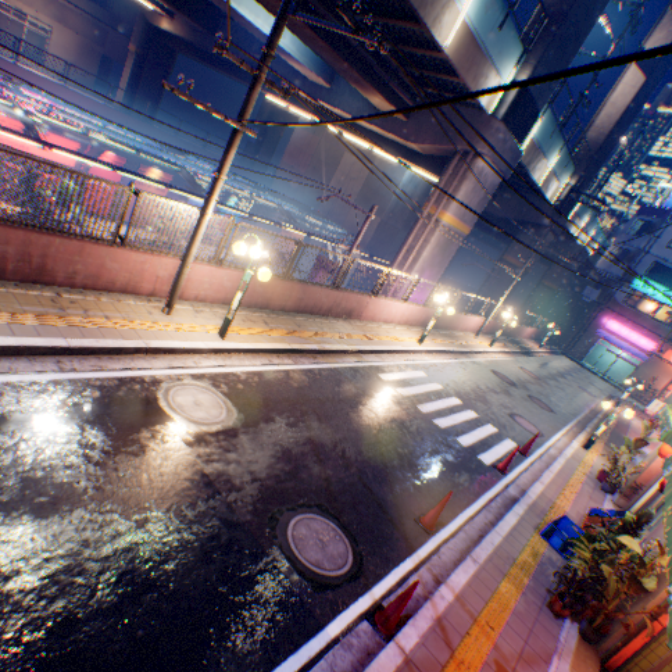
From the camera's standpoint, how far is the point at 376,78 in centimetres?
1897

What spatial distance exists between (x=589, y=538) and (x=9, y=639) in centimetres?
814

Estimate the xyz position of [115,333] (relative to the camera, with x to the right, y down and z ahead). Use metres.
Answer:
(-4.03, -0.01, 8.07)

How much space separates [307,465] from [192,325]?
428cm

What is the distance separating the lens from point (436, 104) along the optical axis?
3.38 m

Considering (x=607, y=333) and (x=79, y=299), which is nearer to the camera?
(x=79, y=299)

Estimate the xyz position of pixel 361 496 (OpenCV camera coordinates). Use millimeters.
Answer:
(449, 2861, 7727)

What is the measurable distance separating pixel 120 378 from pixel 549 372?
2991cm

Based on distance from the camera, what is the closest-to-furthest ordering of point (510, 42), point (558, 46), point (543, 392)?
1. point (510, 42)
2. point (558, 46)
3. point (543, 392)

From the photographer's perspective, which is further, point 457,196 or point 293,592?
point 457,196

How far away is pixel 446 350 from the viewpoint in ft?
66.6

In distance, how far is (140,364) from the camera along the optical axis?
26.1ft

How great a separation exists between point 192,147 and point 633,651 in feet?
119

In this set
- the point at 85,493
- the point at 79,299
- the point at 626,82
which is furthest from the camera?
the point at 626,82

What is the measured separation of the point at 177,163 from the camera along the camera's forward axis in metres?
22.6

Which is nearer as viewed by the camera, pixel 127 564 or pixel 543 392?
pixel 127 564

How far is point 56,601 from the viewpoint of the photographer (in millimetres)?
3961

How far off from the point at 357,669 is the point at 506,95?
70.3 ft

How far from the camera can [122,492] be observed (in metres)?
5.38

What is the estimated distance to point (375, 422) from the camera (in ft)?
34.8

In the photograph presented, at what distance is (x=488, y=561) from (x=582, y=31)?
22394 millimetres

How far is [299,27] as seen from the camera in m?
16.1

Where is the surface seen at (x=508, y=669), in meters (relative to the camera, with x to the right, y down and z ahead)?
(2.25, 4.36, 5.59)
